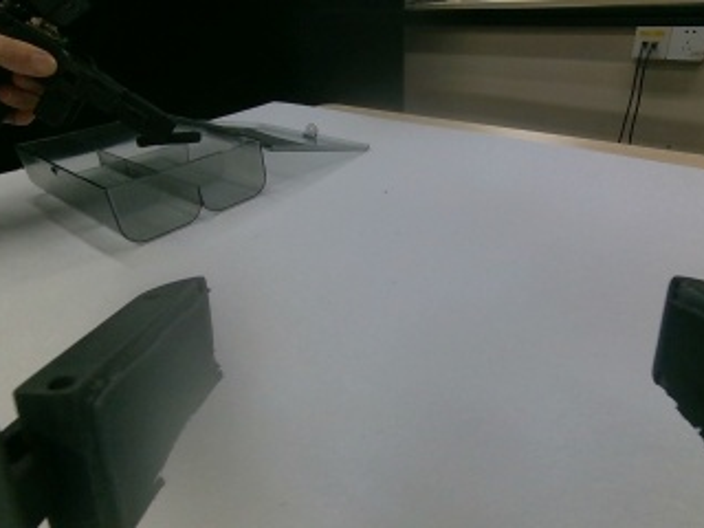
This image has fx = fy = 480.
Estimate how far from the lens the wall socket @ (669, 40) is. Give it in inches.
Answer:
45.6 in
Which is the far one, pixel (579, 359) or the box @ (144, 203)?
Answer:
the box @ (144, 203)
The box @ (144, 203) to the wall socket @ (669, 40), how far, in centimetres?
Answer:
137.1 cm
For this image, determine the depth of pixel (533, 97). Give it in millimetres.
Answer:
1473 mm
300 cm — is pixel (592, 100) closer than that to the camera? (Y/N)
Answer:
Y
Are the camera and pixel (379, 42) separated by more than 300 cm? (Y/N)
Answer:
N
